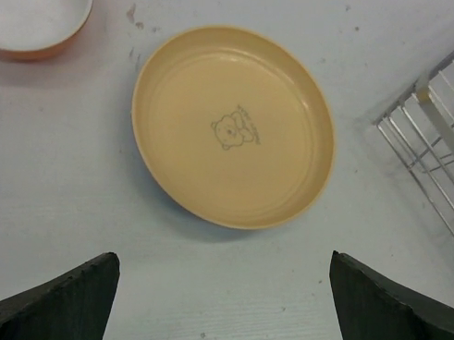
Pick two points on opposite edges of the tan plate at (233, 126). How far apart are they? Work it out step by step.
Real span ≈ 19.4 cm
Edges: (156, 51), (310, 205)
Span in the image = √((310 − 156)² + (205 − 51)²) = 218 px
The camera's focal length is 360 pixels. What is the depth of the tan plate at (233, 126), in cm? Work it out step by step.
Distance from the camera = focal length × real span ÷ span in the image = 360 × 19.4 ÷ 218 = 32.0 cm
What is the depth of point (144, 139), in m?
0.30
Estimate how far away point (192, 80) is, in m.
0.34
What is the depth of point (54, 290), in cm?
10.0
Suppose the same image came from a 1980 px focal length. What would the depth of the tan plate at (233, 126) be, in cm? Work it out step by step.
Distance from the camera = focal length × real span ÷ span in the image = 1980 × 19.4 ÷ 218 = 176.2 cm
